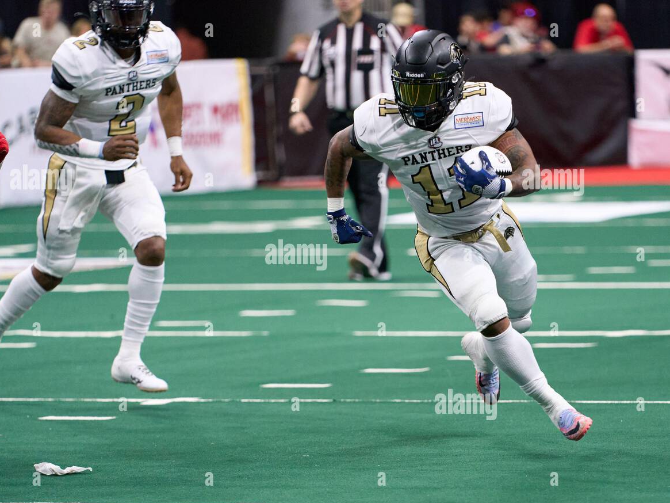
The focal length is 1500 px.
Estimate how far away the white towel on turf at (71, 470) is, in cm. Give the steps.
Edges: (34, 464), (91, 471)
Actual span ≈ 25.3 cm
Span in pixels = √((91 − 34)² + (471 − 464)²) = 57 px
Distance from the camera = focal length × actual span ÷ span in pixels = 1500 × 25.3 ÷ 57 = 665.8 cm
